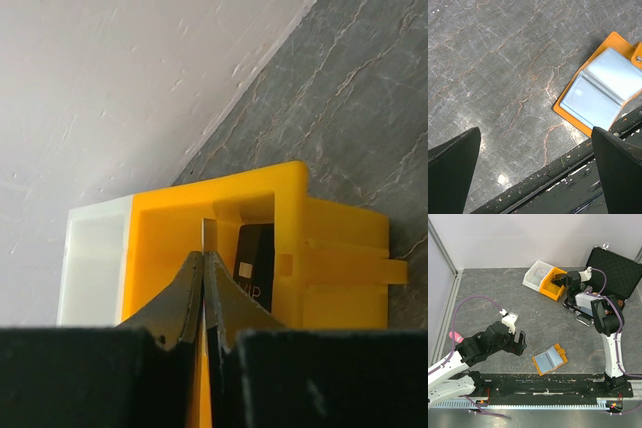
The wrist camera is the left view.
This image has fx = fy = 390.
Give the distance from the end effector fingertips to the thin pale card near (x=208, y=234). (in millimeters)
12 mm
